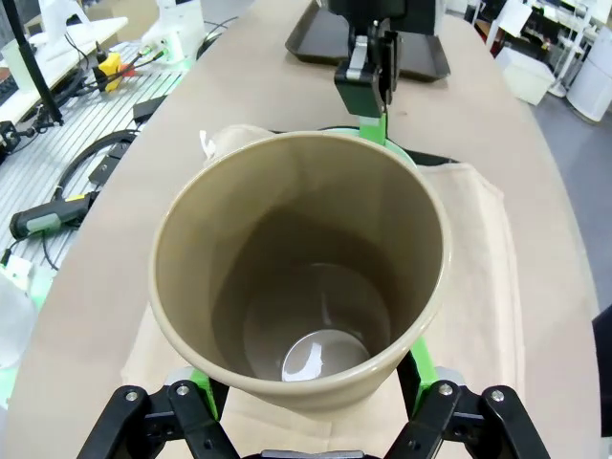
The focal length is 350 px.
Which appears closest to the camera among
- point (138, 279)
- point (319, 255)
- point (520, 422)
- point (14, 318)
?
point (520, 422)

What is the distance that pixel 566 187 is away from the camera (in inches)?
66.44

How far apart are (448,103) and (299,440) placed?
0.51 meters

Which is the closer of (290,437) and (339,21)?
(290,437)

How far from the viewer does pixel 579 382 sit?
10.07 inches

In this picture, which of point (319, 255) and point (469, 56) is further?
point (469, 56)

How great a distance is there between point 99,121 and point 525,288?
853 millimetres

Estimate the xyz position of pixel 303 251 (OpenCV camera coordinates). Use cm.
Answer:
(-0.2, 0.6, 16.3)

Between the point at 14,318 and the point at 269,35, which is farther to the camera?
the point at 269,35

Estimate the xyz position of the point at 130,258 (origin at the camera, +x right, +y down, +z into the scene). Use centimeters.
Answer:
(-18.0, 2.1, 32.0)

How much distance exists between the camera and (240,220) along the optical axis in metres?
0.14

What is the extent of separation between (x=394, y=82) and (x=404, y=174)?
21.3 cm

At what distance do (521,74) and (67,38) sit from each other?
105.47 inches

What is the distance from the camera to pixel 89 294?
29.5 cm

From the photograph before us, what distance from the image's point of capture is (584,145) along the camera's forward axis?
1982 millimetres

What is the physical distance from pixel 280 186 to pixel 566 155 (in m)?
2.56

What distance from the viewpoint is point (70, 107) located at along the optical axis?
70.3 centimetres

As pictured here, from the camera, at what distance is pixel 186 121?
1.449ft

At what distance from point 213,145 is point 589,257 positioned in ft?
6.32

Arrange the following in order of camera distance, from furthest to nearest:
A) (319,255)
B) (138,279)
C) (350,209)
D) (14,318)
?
(14,318) → (138,279) → (319,255) → (350,209)

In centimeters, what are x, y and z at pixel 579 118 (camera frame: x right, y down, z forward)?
(234.2, -103.6, 219.8)

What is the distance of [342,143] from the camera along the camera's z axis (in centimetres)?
11.8

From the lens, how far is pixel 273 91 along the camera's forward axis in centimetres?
48.6
